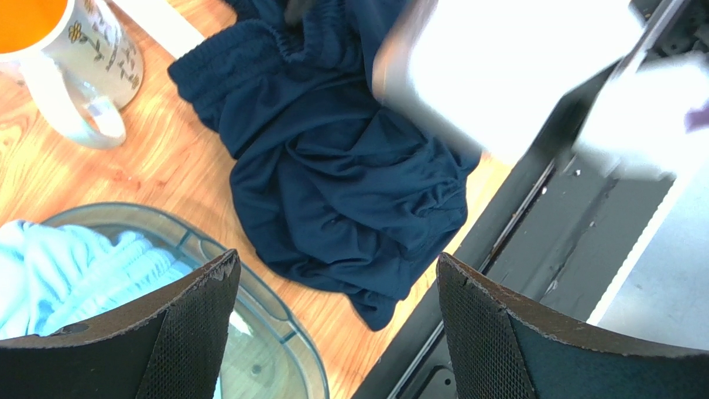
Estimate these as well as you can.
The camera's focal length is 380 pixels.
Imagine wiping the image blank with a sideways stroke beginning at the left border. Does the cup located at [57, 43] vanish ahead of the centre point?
yes

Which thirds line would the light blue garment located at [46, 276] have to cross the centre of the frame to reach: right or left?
right

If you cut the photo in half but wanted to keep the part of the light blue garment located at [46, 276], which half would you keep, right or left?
left

